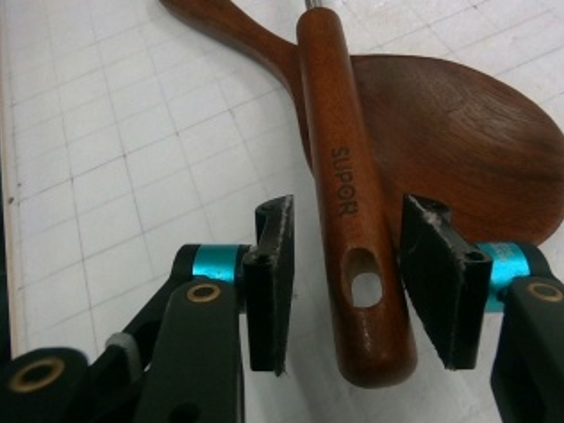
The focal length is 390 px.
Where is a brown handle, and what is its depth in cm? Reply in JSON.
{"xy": [375, 348], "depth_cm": 7.8}
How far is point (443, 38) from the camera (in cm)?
16.7
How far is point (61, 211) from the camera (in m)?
0.155
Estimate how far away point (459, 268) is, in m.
0.069
